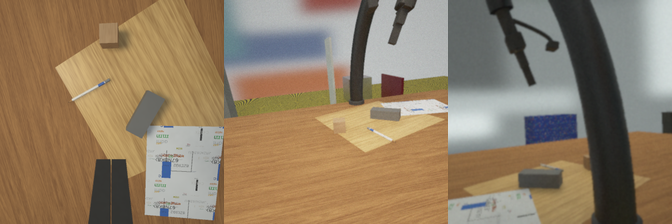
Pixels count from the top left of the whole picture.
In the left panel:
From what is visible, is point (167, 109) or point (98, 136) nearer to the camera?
point (167, 109)

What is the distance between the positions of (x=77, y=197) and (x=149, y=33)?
54.9 cm

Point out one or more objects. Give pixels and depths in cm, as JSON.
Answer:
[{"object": "pencil", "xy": [90, 90], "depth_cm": 40.3}, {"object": "cube", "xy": [109, 35], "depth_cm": 34.1}, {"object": "block", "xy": [144, 114], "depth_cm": 36.5}]

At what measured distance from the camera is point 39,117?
0.442 m

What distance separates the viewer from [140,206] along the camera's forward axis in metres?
0.451

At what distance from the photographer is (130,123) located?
14.70 inches

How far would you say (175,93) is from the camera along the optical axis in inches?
15.25

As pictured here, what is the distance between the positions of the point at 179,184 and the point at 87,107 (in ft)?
1.194

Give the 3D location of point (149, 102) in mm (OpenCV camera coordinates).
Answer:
(97, -24, 360)

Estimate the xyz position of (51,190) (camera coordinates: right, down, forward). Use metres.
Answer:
(-0.207, 0.268, 0.478)

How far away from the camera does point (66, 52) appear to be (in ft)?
1.323

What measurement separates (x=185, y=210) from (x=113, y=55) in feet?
1.698

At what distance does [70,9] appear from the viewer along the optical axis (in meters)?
0.384

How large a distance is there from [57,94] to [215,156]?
499 millimetres

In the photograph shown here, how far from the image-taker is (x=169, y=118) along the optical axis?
399mm

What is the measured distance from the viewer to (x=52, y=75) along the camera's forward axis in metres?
0.417

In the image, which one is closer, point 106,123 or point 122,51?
point 122,51
